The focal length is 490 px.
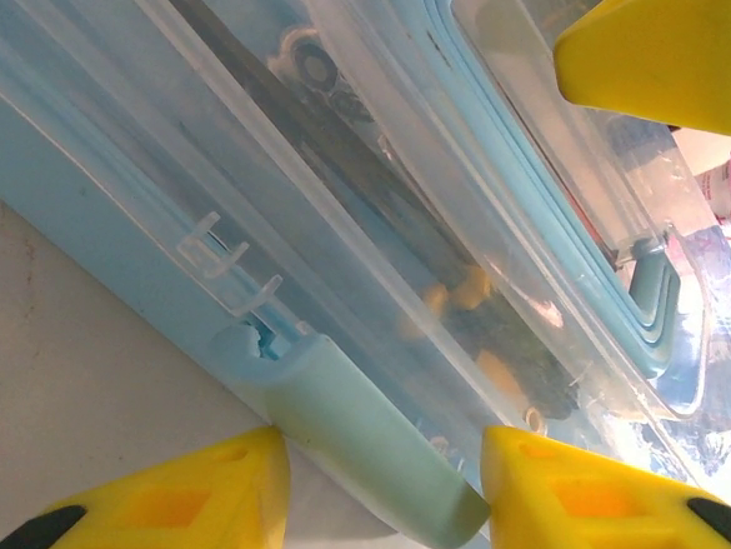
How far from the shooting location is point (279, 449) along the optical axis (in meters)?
0.09

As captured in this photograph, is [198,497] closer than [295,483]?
Yes

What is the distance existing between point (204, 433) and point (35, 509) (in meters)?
0.05

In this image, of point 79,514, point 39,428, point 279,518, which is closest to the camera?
point 79,514

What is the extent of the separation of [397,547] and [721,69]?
0.664 ft

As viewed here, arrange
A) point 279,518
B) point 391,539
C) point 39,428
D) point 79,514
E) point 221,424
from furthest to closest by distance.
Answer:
point 391,539, point 221,424, point 39,428, point 279,518, point 79,514

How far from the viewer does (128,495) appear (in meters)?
0.07

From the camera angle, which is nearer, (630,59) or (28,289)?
(630,59)

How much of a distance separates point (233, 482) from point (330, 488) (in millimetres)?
134

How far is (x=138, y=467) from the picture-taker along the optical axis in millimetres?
151

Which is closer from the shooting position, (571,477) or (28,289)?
(571,477)

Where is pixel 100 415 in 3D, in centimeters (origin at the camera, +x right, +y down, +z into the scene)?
(-7.9, 4.2, 14.8)

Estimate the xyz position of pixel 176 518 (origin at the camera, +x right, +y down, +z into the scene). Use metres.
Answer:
(-0.028, 0.036, 0.073)

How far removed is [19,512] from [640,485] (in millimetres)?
148

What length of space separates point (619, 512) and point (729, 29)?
0.270 feet

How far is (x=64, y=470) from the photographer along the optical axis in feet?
0.46

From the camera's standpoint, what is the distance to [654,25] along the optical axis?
0.296 feet

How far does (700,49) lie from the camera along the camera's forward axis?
0.09 meters

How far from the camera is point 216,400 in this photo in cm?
17.2

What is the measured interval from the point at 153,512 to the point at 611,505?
0.07m

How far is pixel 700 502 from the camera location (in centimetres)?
6.3

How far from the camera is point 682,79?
9.2cm

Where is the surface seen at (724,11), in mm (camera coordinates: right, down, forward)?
(62, -45, 82)
